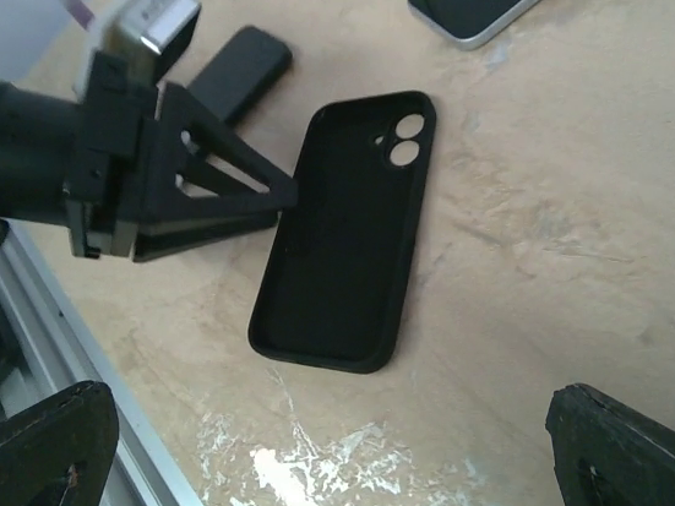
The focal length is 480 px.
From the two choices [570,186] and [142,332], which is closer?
[570,186]

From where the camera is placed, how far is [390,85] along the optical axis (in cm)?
28.1

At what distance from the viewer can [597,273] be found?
0.624 feet

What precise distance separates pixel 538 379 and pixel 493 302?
3.5 centimetres

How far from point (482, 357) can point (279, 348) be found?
9.7 cm

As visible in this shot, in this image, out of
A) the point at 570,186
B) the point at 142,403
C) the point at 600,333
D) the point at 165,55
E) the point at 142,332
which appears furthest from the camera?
the point at 142,332

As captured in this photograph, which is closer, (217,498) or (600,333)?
(600,333)

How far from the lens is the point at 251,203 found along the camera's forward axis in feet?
0.74

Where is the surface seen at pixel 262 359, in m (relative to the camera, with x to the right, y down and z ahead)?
(-0.038, 0.054, 0.242)

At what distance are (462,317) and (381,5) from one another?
22.2 cm

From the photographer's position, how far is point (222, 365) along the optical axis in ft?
0.83

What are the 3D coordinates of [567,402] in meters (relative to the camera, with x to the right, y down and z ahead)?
(0.042, 0.027, 0.087)

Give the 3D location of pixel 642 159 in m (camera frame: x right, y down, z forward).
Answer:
(0.127, -0.039, 0.200)

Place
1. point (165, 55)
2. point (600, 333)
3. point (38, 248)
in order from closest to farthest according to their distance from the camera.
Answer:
point (600, 333)
point (165, 55)
point (38, 248)

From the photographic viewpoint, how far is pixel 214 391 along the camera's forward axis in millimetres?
247

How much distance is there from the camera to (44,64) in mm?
538

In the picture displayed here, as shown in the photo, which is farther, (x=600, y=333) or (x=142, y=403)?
(x=142, y=403)

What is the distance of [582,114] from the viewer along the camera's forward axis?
0.723 ft

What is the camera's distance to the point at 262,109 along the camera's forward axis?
325 millimetres

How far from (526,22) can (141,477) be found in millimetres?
314

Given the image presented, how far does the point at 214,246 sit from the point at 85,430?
21.3 centimetres

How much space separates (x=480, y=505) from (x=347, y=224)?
0.14 m

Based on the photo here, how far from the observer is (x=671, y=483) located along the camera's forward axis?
0.204 ft
